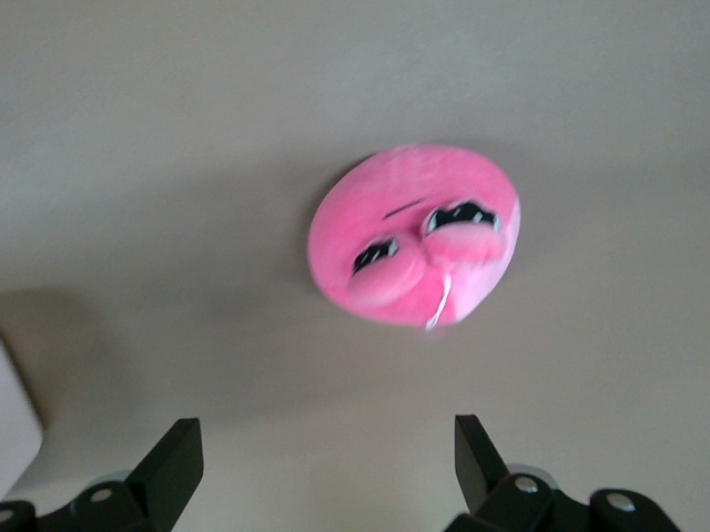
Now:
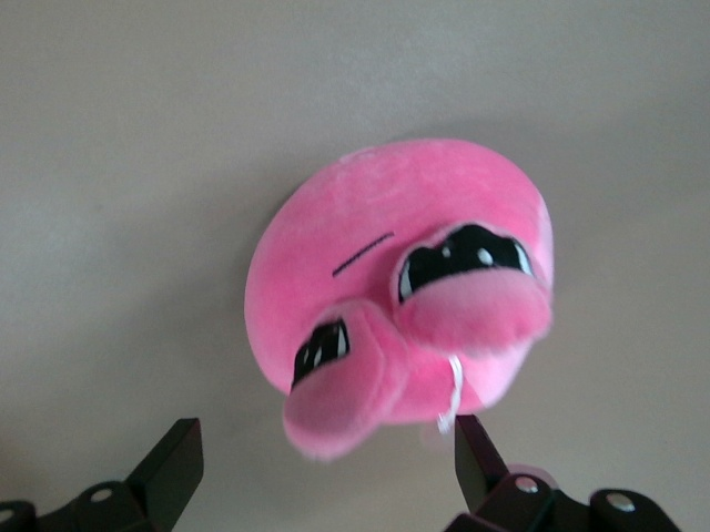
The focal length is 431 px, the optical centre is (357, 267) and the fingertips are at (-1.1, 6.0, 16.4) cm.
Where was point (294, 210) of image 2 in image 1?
[361, 174]
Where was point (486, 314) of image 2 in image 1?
[472, 243]
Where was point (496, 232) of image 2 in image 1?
[485, 208]
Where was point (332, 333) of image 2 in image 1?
[385, 245]
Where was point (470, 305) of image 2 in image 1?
[465, 241]
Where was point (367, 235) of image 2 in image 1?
[409, 198]
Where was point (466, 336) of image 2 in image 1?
[459, 257]
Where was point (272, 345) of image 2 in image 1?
[332, 256]
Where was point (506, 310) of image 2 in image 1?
[483, 244]
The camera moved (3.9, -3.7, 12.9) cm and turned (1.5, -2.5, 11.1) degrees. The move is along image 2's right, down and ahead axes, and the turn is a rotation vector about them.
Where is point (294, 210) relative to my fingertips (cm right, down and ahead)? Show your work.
In image 1: (361, 174)
Lens distortion: small
Without the rotation = (361, 174) rotated by (-1.5, 2.5, -11.1) degrees = (363, 185)
Parallax in x = 363 - 294 = 69 px
Pixels from centre = 363 - 357 = 6 px
Depth = (focal length * move right - pixels from centre * move ahead) / parallax = (431 * 3.9 - 6 * 12.9) / 69 = (1680.9 - 77.4) / 69 = 1603.5 / 69 = 23.2 cm
Right of the camera = (x - centre x) * depth / focal length = (294 - 357) * 23.2 / 431 = -3.4 cm
Down from the camera = (y - centre y) * depth / focal length = (210 - 267) * 23.2 / 431 = -3.1 cm
Offset = (right, down, depth) - fingertips = (-3.4, -3.1, 23.2) - (-1.1, 6.0, 16.4) = (-2.3, -9.1, 6.8) cm
Between the fingers? no
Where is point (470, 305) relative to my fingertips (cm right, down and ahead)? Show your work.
In image 1: (465, 241)
Lens distortion: small
Without the rotation = (465, 241) rotated by (-1.5, 2.5, -11.1) degrees = (479, 230)
Parallax in y = 230 - 305 = -75 px
Pixels from centre = 230 - 267 = -37 px
Depth = (focal length * move down - pixels from centre * move ahead) / parallax = (431 * (-3.7) - (-37) * 12.9) / (-75) = (-1594.7 - (-477.3)) / (-75) = -1117.4 / (-75) = 14.9 cm
Right of the camera = (x - centre x) * depth / focal length = (470 - 357) * 14.9 / 431 = 3.9 cm
Down from the camera = (y - centre y) * depth / focal length = (305 - 267) * 14.9 / 431 = 1.3 cm
Offset = (right, down, depth) - fingertips = (3.9, 1.3, 14.9) - (-1.1, 6.0, 16.4) = (5.0, -4.7, -1.5) cm
Between the fingers? no
